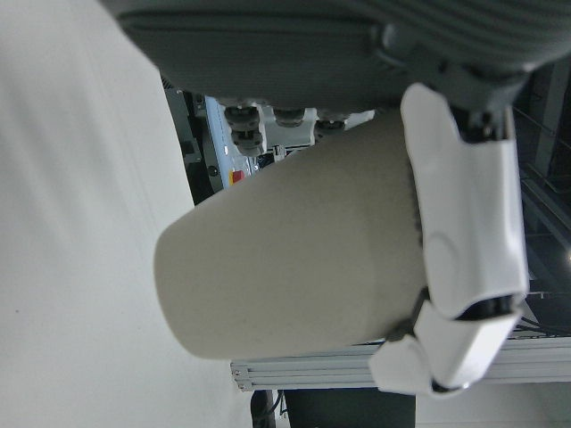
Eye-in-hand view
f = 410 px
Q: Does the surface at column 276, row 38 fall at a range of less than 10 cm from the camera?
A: Yes.
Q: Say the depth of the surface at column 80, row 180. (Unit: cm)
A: I'd say 29.9 cm.
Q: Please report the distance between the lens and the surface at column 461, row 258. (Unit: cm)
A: Its depth is about 7.6 cm.
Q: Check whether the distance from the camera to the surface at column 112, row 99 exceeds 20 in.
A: No.
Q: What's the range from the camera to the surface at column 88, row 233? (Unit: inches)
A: I'd say 11.9 in.
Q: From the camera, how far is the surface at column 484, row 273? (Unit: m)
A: It's 0.075 m away.
